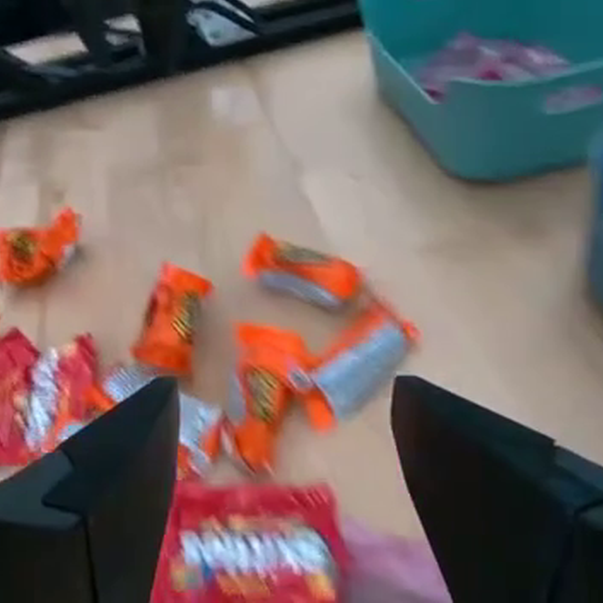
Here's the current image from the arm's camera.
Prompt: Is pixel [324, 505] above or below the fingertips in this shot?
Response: Below.

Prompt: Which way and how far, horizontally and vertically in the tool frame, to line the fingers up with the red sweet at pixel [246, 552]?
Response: Left by 0.6 centimetres; down by 12.0 centimetres.

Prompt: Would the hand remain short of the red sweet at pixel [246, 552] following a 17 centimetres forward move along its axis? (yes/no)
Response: No.

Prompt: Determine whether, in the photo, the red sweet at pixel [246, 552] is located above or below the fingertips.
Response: Below.

